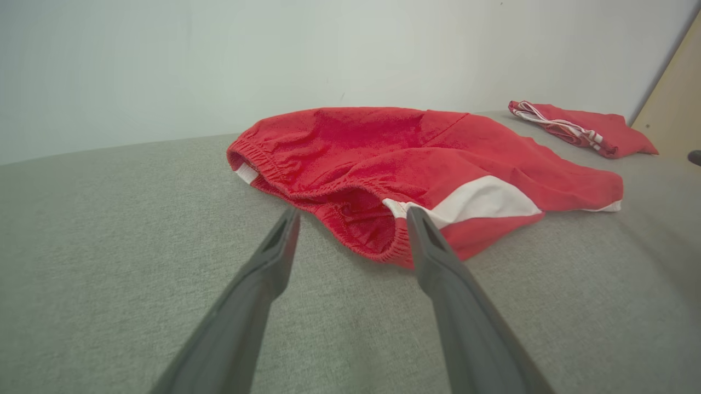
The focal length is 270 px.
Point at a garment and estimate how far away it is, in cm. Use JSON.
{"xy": [416, 158], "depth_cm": 22.0}
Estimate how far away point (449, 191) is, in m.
0.20
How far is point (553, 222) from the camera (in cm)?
25.5
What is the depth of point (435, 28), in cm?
57.1
